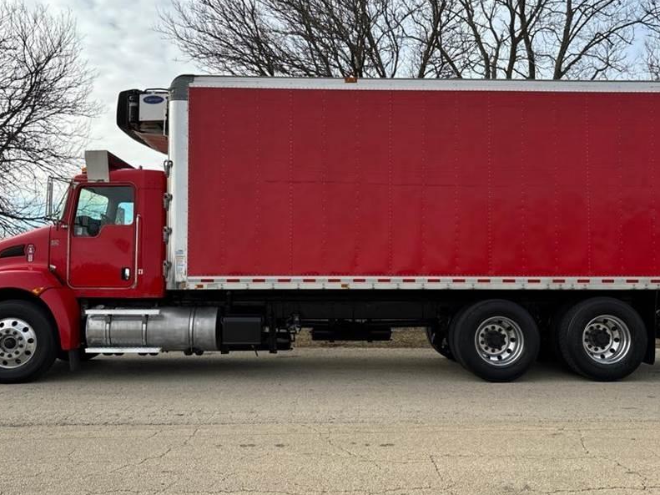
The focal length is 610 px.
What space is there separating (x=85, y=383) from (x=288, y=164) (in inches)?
146

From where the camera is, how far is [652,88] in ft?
25.3

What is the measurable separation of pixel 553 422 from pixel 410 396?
1675 mm

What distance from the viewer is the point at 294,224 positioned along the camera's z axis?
7676 mm

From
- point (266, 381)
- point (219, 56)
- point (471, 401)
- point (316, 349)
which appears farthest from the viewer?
point (219, 56)

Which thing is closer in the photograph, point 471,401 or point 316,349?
point 471,401

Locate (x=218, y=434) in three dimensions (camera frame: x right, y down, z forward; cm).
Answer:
(-96, 161, 524)

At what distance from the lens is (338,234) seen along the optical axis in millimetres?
7661

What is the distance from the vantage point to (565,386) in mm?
7382

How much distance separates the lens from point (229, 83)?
25.2 ft

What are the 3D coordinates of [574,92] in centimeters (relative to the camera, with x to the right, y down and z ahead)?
(313, -198, 771)

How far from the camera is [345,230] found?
7.66m

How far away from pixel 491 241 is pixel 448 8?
35.1ft

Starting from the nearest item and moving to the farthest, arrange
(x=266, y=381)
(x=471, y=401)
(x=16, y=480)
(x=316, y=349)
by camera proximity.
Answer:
(x=16, y=480) < (x=471, y=401) < (x=266, y=381) < (x=316, y=349)

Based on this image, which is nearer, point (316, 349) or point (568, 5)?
point (316, 349)

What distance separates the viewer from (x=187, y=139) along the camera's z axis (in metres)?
7.62

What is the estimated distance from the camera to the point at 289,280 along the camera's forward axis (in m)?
7.70

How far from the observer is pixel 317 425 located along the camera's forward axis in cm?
554

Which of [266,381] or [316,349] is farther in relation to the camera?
[316,349]

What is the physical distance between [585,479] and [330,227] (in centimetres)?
439

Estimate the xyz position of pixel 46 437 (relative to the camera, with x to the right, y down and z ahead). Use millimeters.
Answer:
(-2389, 1603, 5145)

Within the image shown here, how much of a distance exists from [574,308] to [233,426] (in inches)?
186

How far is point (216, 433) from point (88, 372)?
12.5 ft
